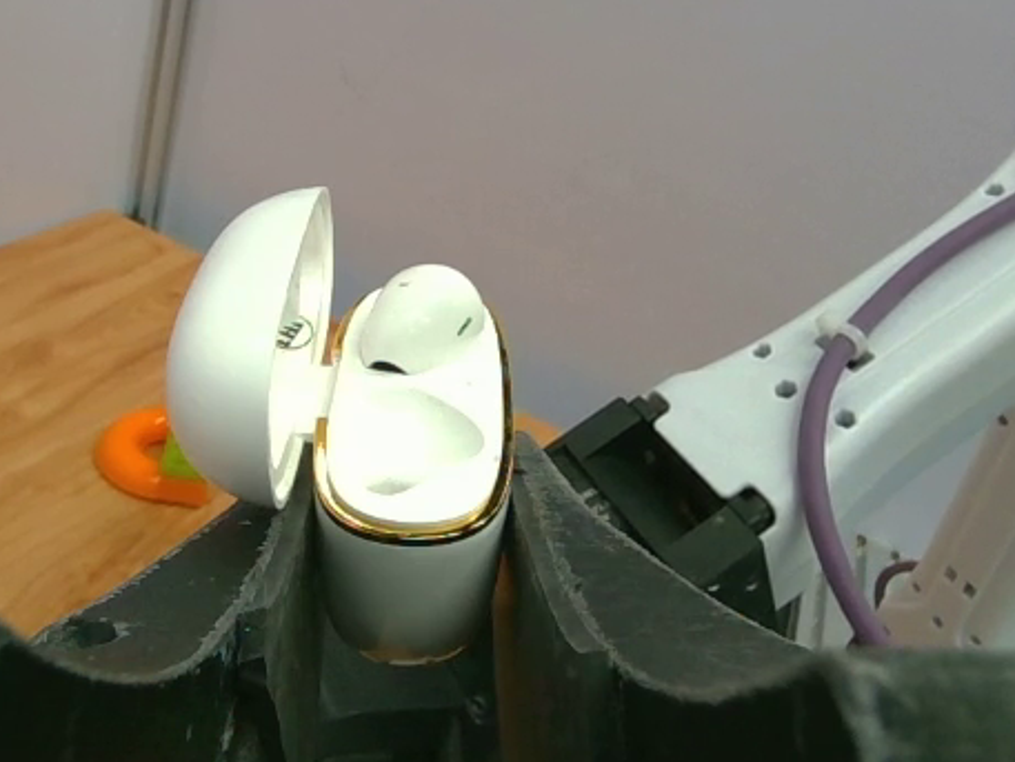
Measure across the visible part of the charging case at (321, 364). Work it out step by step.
True size ≈ 4.8 cm
Edges: (215, 242), (496, 566)
Apparent size = √((496 - 215)² + (566 - 242)²) = 429 px
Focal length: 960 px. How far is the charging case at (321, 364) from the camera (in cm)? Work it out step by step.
Distance = focal length × true size / apparent size = 960 × 4.8 / 429 = 10.7 cm
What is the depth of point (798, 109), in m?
0.74
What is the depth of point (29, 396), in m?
0.70
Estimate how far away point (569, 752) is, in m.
0.07
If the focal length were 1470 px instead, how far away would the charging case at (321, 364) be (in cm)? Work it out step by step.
Distance = focal length × true size / apparent size = 1470 × 4.8 / 429 = 16.4 cm
